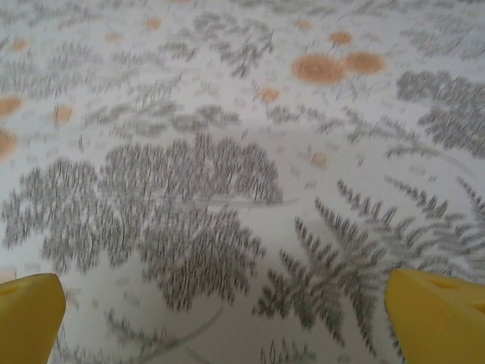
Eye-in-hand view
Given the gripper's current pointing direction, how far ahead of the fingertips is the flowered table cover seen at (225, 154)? 11.7 cm
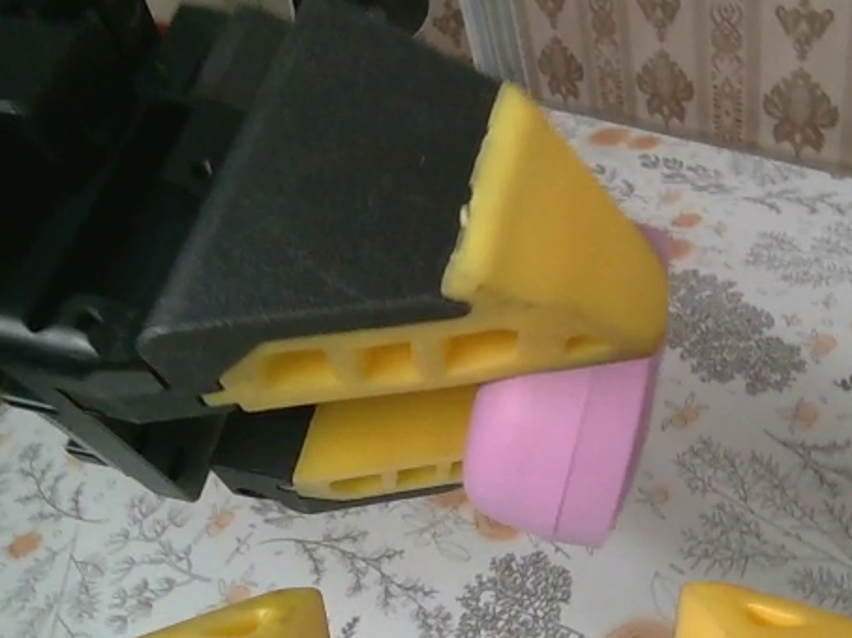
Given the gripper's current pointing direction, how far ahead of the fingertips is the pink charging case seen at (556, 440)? 1.8 cm
